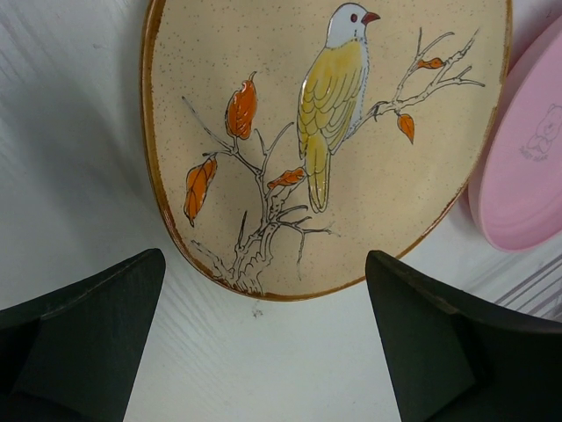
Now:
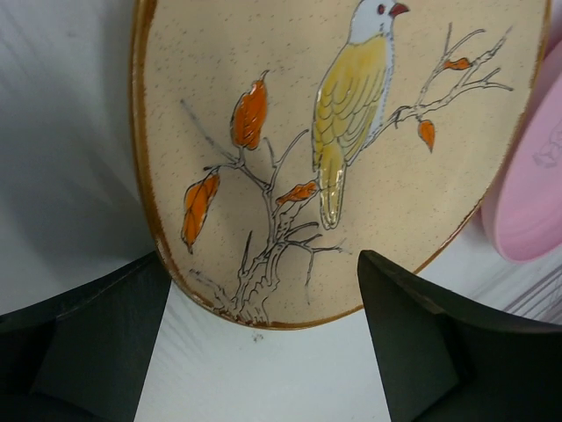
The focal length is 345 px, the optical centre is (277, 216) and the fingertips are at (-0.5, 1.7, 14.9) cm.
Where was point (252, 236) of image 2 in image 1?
[247, 215]
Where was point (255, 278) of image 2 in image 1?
[250, 253]
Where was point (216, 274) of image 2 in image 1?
[215, 247]
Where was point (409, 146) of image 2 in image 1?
[390, 137]
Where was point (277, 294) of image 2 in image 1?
[270, 268]
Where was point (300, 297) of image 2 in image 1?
[292, 273]
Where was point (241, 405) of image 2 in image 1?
[243, 377]
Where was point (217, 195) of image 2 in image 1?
[215, 178]
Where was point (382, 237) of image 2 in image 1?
[369, 222]
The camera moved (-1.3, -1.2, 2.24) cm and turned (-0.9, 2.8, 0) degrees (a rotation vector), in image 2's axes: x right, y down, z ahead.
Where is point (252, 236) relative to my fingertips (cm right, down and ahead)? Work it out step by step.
Same point in image 1: (247, 215)
Lens distortion: small
Corrected for the turn = (247, 215) rotated by (0.9, -2.8, 0) degrees = (230, 210)
Disparity in y = 210 - 236 = -26 px
Pixels from centre = 210 - 216 = -6 px
Depth = (focal length × move down - pixels from centre × move ahead) / disparity = (345 × (-1.2) - (-6) × 2.24) / (-26) = (-414 - (-13.44)) / (-26) = -400.56 / (-26) = 15.4 cm
Right of the camera = (x - centre x) × depth / focal length = (252 - 277) × 15.4 / 345 = -1.1 cm
Down from the camera = (y - centre y) × depth / focal length = (236 - 216) × 15.4 / 345 = 0.9 cm
Offset = (right, down, depth) - fingertips = (-1.1, 0.9, 15.4) - (-0.5, 1.7, 14.9) = (-0.6, -0.8, 0.5) cm
Between the fingers? maybe
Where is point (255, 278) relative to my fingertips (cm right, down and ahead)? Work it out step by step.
Same point in image 1: (250, 253)
Lens distortion: small
Corrected for the turn = (250, 253) rotated by (0.9, -2.8, 0) degrees = (233, 248)
Disparity in y = 248 - 278 = -30 px
Pixels from centre = 248 - 216 = 32 px
Depth = (focal length × move down - pixels from centre × move ahead) / disparity = (345 × (-1.2) - 32 × 2.24) / (-30) = (-414 - 71.68) / (-30) = -485.68 / (-30) = 16.2 cm
Right of the camera = (x - centre x) × depth / focal length = (255 - 277) × 16.2 / 345 = -1.0 cm
Down from the camera = (y - centre y) × depth / focal length = (278 - 216) × 16.2 / 345 = 2.9 cm
Offset = (right, down, depth) - fingertips = (-1.0, 2.9, 16.2) - (-0.5, 1.7, 14.9) = (-0.5, 1.2, 1.3) cm
Between the fingers? maybe
